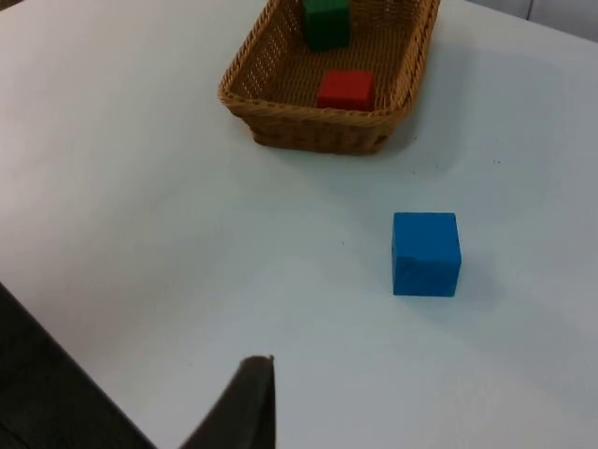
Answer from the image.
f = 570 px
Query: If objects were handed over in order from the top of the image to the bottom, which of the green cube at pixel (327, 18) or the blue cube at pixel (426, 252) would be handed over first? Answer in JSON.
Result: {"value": "the green cube"}
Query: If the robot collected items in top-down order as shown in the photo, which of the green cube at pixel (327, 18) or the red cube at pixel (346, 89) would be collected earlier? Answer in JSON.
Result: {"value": "the green cube"}
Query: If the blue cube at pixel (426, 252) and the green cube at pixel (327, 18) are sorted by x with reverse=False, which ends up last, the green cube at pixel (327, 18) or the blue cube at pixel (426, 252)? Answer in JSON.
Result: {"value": "the blue cube"}
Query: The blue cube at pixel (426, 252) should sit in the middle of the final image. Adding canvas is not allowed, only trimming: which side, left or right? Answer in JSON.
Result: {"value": "left"}
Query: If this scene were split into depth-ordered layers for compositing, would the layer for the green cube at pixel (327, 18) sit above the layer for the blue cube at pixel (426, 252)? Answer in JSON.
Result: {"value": "no"}
